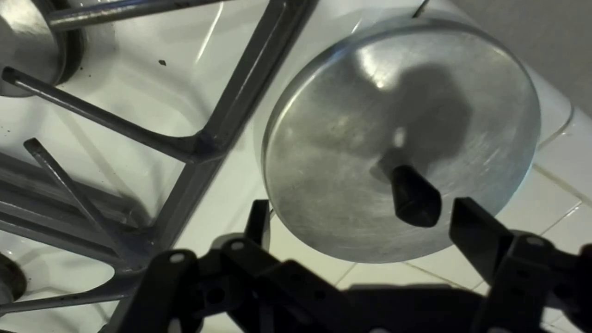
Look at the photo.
[request] Tell me the distance between the camera and the black knob near x=416, y=196.
[reply] 16.3cm.
[request] Which would the camera see as farther away: pixel x=214, y=162 or pixel x=57, y=249?
[reply] Pixel x=57, y=249.
[request] Is it pixel x=557, y=25 or pixel x=449, y=41 that's closer to the camera?
[reply] Pixel x=449, y=41.
[request] How far into the scene is pixel x=564, y=79, counting from the camera?
[reply] 119.8cm.
[request] does pixel x=239, y=221 exceed 13cm in distance from the camera
[reply] Yes.
[request] How much distance separates the camera from pixel x=394, y=68?
[reply] 16.0cm.
